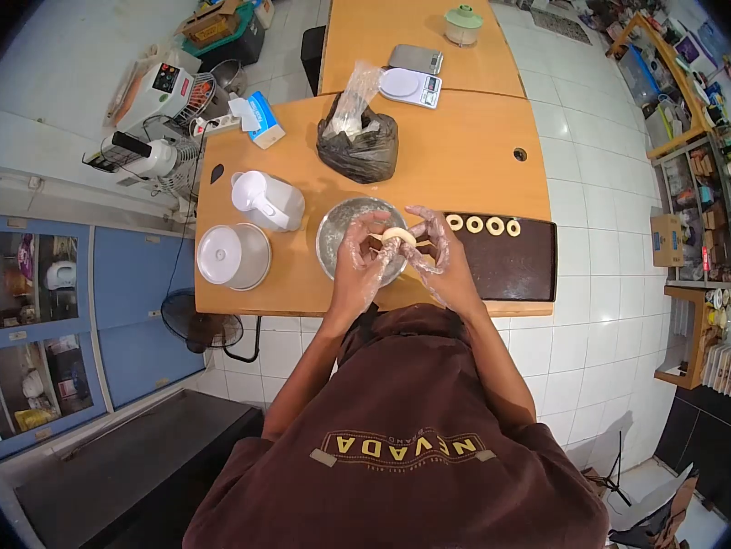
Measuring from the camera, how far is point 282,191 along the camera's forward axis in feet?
2.243

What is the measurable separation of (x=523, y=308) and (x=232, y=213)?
97.3 cm

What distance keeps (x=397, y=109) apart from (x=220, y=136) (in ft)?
2.038

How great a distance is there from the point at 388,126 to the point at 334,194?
261 mm

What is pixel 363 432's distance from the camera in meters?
0.244

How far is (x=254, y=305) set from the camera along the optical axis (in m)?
0.850

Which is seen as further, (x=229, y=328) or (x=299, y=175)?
(x=229, y=328)

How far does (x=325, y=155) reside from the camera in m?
0.761

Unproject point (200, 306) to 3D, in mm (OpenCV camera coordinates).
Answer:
(-582, 107, 867)

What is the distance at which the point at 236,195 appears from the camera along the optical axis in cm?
62.9

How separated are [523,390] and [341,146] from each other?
0.674 metres

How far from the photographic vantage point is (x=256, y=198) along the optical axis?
61.7 cm

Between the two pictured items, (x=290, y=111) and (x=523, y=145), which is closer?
(x=523, y=145)

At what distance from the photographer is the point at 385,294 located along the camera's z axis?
0.796 m

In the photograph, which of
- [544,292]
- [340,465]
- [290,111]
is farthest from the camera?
[290,111]

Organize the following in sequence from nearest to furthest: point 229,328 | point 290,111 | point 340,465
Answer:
point 340,465 < point 290,111 < point 229,328

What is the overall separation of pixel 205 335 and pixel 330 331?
4.385ft

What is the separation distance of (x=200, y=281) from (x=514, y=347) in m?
1.565

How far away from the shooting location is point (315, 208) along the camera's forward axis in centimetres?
81.6

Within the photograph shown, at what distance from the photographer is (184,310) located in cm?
126.0

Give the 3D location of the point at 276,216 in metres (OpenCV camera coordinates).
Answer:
(-0.207, -0.136, 0.622)

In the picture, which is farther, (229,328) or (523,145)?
(229,328)

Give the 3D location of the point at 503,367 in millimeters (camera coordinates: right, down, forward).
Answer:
(202, 134, 359)
